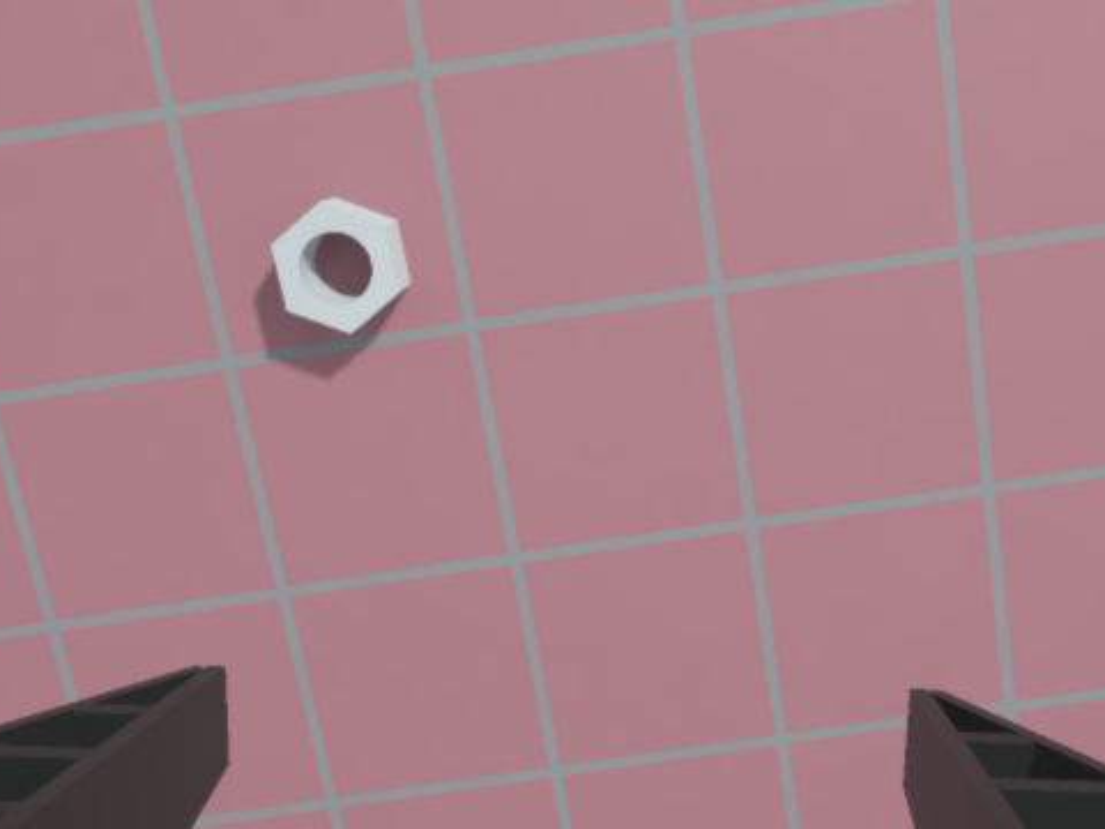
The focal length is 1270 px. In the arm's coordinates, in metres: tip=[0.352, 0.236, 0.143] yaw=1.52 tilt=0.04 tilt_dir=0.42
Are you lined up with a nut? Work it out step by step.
Nut: at (307, 277)
Spot straight below the gripper: (602, 477)
Gap right in the image ≈ -0.051 m
Gap up in the image ≈ 0.035 m
Image right, in the arm's axes = (cos(yaw), sin(yaw)) = (cos(1.52), sin(1.52)) = (0.051, 0.999)
Image up, in the arm's axes = (-sin(yaw), cos(yaw)) = (-0.999, 0.051)
Move = gap right × image right + gap up × image up = -0.051 × (0.051, 0.999) + 0.035 × (-0.999, 0.051) = (-0.038, -0.049) m
New position = tip + move = (0.352, 0.236) + (-0.038, -0.049) = (0.314, 0.187) m
Length of the move = √((-0.038)² + (-0.049)²) = 0.062 m
Lined up (within 0.02 m)? 0.062 ≥ 0.02, so no
